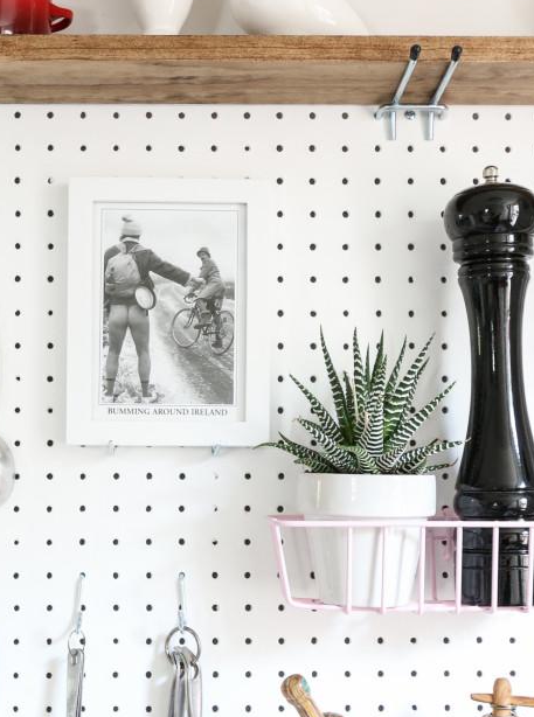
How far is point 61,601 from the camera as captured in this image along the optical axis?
923 mm

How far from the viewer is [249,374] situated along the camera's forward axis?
93 cm

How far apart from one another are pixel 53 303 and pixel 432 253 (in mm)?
397

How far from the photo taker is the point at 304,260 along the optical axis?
96cm

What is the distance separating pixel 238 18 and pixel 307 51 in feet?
0.36

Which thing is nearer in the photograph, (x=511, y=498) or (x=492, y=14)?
(x=511, y=498)

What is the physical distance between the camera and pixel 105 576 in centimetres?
93

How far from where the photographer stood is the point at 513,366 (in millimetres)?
874

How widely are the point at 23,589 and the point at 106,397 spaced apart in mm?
212

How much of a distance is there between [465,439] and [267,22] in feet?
1.44

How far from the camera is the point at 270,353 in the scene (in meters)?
0.94

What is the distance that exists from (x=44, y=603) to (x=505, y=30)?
0.77m

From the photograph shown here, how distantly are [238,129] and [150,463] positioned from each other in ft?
1.18

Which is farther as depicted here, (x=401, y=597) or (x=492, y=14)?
(x=492, y=14)

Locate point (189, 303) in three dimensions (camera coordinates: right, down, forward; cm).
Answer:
(-8, -6, 94)

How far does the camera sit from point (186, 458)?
940 mm

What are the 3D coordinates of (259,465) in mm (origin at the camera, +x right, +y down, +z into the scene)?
(-7, 110, 943)

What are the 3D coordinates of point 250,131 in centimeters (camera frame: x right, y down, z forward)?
(-2, -24, 97)

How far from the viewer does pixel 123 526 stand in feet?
3.06

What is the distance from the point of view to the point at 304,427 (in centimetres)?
91
